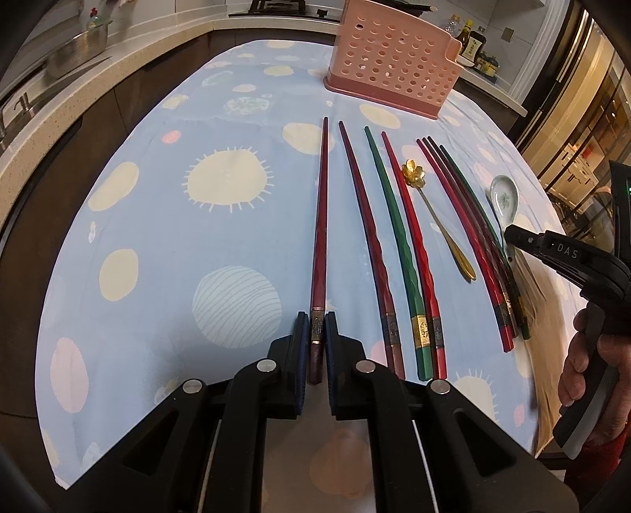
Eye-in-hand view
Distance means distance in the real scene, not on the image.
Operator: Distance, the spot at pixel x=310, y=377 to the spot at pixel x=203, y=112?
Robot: ~26.0 centimeters
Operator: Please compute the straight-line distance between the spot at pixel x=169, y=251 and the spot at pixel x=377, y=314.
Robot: ~12.9 centimeters
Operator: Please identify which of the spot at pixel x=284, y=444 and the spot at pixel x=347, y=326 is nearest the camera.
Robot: The spot at pixel x=284, y=444
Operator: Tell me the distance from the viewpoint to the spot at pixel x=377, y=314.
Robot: ~13.4 centimeters
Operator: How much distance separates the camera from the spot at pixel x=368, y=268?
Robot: ~14.8 centimeters
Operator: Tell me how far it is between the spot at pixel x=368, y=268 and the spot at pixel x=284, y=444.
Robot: ~11.2 centimeters
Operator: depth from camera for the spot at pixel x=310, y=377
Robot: ~10.9 centimeters
